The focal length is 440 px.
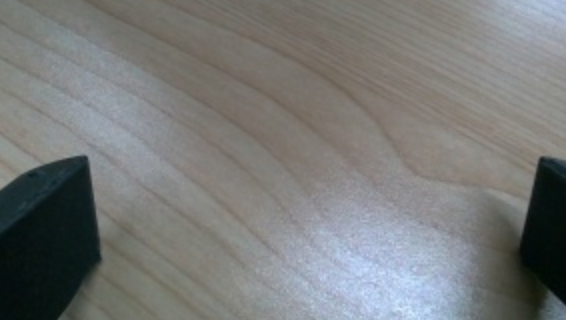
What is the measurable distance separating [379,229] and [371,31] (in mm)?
59

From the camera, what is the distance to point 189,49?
123mm

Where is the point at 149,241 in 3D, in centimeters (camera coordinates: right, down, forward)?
(-3.2, 1.9, 10.3)

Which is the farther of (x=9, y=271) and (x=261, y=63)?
(x=261, y=63)

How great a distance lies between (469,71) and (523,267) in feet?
0.175

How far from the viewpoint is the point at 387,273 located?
0.334ft

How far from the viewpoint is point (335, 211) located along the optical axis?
10.6cm

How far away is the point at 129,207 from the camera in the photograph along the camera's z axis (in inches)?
4.17

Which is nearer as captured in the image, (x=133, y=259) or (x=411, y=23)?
(x=133, y=259)

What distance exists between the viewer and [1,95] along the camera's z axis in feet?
0.380

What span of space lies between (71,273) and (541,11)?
14.4cm

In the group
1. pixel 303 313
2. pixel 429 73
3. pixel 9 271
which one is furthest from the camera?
pixel 429 73

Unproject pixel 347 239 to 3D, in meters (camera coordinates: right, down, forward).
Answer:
(0.015, 0.019, 0.104)

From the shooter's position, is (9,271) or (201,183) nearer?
(9,271)

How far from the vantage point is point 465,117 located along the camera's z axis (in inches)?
4.56

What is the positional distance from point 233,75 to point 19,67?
0.061 metres

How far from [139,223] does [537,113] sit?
0.350ft

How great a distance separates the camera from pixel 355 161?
0.111 metres

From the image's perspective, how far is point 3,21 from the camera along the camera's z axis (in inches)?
4.99

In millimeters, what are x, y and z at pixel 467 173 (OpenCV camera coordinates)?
(46, 3, 111)

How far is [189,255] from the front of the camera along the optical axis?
0.102 metres

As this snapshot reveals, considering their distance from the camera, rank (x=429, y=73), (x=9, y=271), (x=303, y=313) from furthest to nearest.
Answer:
1. (x=429, y=73)
2. (x=303, y=313)
3. (x=9, y=271)
